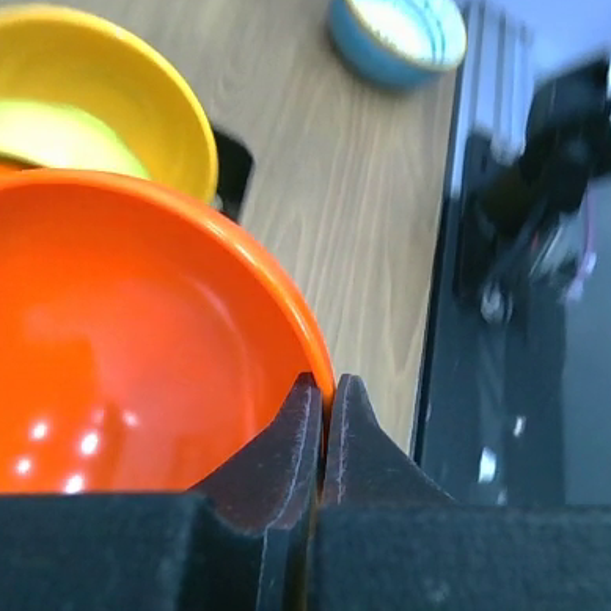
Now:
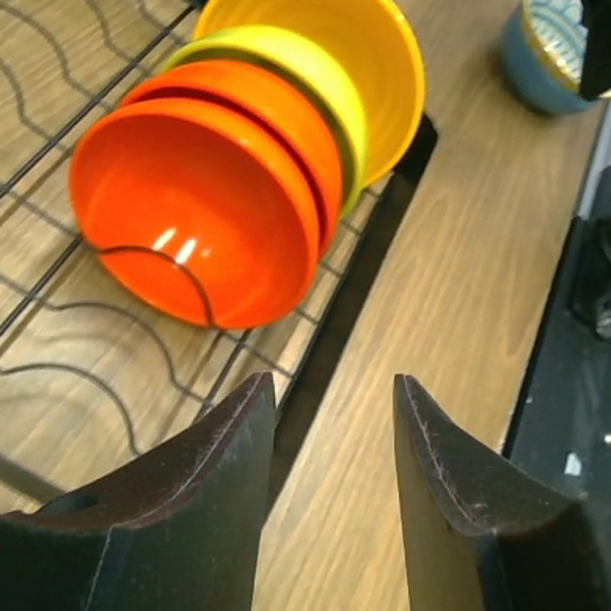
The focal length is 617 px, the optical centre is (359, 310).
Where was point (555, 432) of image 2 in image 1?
[462, 438]
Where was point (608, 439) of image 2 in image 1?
[518, 427]
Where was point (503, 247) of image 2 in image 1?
[372, 253]
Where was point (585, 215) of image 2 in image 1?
[456, 192]
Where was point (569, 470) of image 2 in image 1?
[483, 476]
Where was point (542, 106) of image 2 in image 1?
[389, 82]
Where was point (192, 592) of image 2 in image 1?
on the gripper
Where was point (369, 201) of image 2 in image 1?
hidden
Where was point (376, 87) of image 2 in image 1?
[163, 139]
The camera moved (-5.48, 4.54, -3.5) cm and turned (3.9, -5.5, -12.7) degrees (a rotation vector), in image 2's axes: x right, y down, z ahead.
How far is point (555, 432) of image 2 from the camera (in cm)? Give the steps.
Match in image 1: (462, 438)
Lens distortion: small
With the camera's turn undone = (462, 438) rotated by (-3.9, 5.5, 12.7) degrees = (489, 512)
Shift in y = 512 - 432 = 80 px
Pixels from centre = 512 - 310 = 202 px
Depth = (focal length * move down - pixels from centre * move ahead) / shift = (617 * 4.54 - 202 * (-3.5)) / 80 = (2801.18 - (-707)) / 80 = 3508.18 / 80 = 43.9 cm
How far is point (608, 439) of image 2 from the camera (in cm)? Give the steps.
Match in image 1: (518, 427)
Lens distortion: small
With the camera's turn undone = (518, 427) rotated by (-3.9, 5.5, 12.7) degrees = (550, 515)
Shift in y = 515 - 439 = 76 px
Pixels from centre = 515 - 310 = 205 px
Depth = (focal length * move down - pixels from centre * move ahead) / shift = (617 * 4.54 - 205 * (-3.5)) / 76 = (2801.18 - (-717.5)) / 76 = 3518.68 / 76 = 46.3 cm
